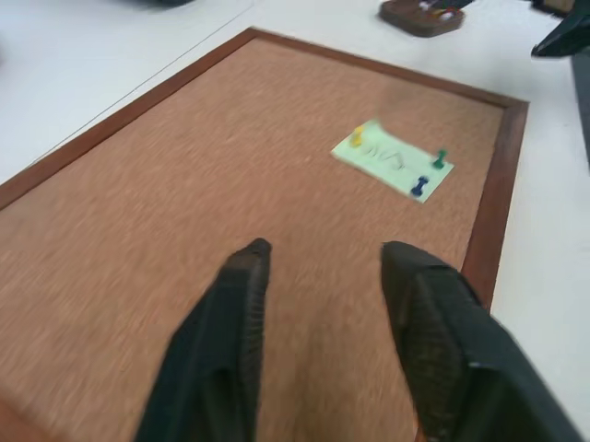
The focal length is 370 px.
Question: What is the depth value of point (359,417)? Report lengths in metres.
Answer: 0.150 metres.

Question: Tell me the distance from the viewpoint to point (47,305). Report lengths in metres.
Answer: 0.179 metres.

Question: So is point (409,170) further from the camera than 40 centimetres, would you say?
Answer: No.

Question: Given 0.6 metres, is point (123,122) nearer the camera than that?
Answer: Yes.

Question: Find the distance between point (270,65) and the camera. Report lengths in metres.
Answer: 0.350 metres.

